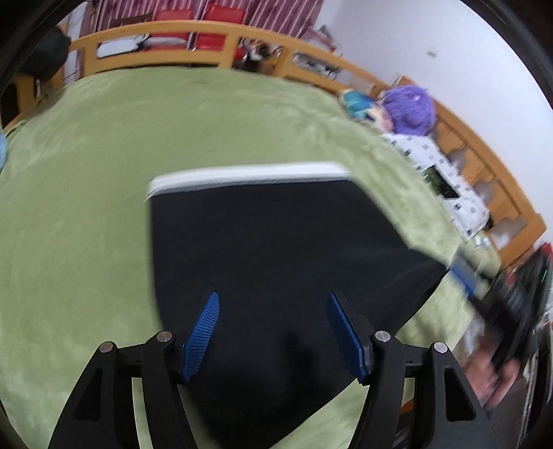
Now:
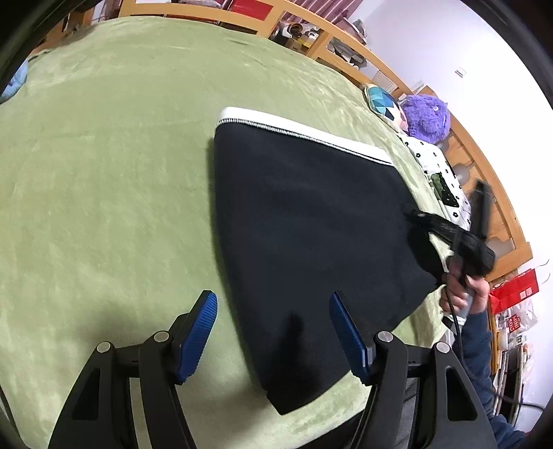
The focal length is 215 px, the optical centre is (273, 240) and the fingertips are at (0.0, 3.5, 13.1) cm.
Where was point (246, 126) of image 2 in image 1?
[173, 194]
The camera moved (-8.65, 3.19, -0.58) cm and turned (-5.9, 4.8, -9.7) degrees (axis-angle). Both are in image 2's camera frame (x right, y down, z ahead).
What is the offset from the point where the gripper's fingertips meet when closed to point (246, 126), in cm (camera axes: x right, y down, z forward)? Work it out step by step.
Same point in image 1: (173, 194)
Lens distortion: large, but it mostly cancels out here
With the camera's turn undone = (173, 194) rotated by (5.9, -4.8, 9.7) degrees = (158, 148)
Disparity in x = 158 - 246 = -88 px
Pixels from centre = 158 - 273 = -115 px
Depth = (focal length · move right - pixels from centre · move ahead) / disparity = (215 · (-8.65) - (-115) · (-0.58)) / (-88) = (-1859.75 - 66.7) / (-88) = -1926.45 / (-88) = 21.9 cm
Right of the camera ≈ -3.1 cm
Down from the camera ≈ -13.0 cm
From the fingertips = (right, down, depth) - fingertips = (-3.1, -13.0, 21.9) - (0.0, 3.5, 13.1) = (-3.1, -16.5, 8.8) cm
Between the fingers? no
